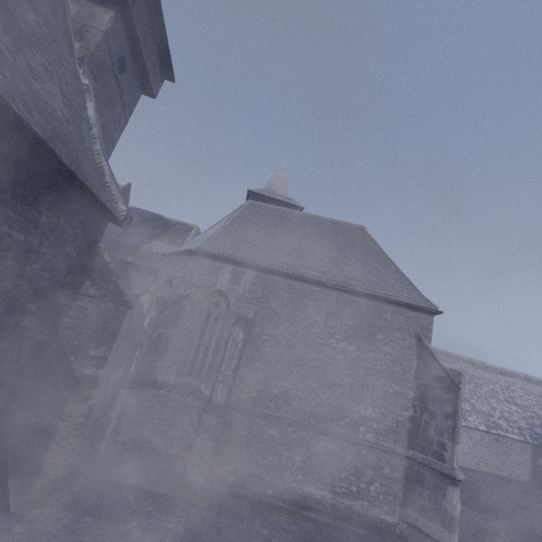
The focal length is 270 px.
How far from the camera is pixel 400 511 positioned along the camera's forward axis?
883 centimetres

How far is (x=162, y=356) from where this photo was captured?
33.3ft

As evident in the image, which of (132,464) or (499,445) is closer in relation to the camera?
(132,464)

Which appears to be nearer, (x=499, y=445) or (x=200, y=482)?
(x=200, y=482)

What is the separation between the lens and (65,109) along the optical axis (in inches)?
251

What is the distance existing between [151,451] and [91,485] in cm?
207

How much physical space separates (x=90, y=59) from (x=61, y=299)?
7460 millimetres

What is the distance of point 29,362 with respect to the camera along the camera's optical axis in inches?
241

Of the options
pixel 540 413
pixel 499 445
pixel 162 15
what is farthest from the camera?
pixel 540 413

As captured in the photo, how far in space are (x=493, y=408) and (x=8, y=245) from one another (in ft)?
108

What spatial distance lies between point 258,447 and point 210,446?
1878mm

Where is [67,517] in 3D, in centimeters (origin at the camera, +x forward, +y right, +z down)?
(611, -459, 557)

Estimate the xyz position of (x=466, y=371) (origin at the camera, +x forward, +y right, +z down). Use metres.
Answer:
(27.28, 19.65, 10.10)

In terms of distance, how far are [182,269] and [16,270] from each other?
6570 millimetres

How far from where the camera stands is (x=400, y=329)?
34.4 ft

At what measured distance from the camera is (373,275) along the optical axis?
11.8m

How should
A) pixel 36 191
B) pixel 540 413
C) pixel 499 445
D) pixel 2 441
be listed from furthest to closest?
pixel 540 413 > pixel 499 445 > pixel 2 441 > pixel 36 191

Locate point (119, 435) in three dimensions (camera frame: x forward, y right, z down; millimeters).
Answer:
(8891, -4959, 5404)

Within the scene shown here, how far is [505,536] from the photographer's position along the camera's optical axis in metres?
10.9

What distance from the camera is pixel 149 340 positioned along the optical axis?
9.58m

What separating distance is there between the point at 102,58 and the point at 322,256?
10.7 meters

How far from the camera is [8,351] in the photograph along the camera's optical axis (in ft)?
18.0

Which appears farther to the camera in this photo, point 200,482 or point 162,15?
point 162,15
